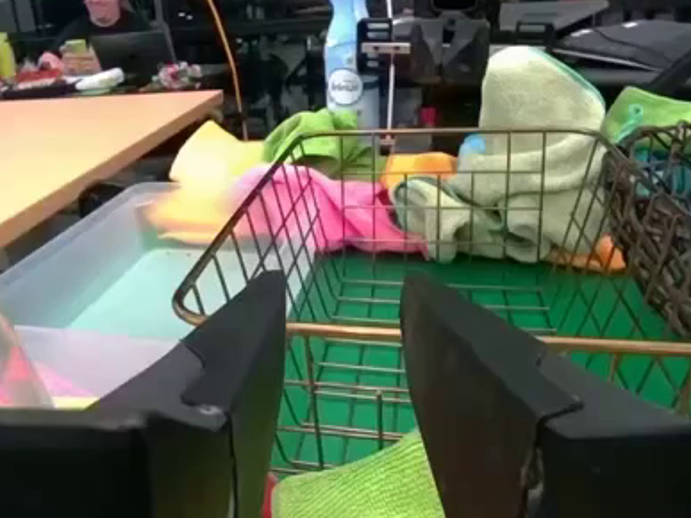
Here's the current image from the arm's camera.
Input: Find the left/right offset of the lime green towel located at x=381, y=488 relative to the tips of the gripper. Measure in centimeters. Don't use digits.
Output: Three centimetres to the right.
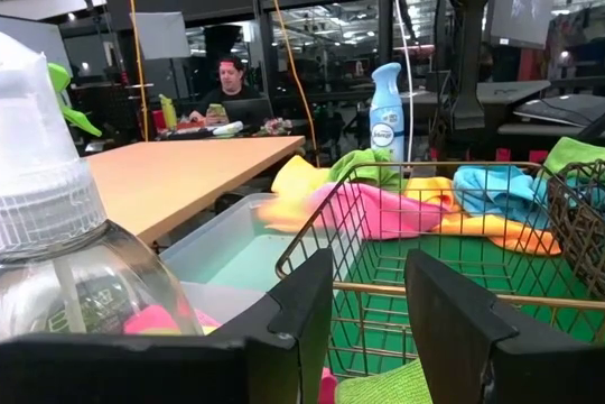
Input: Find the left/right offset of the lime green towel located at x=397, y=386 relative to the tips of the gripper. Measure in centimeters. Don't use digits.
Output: Three centimetres to the right.
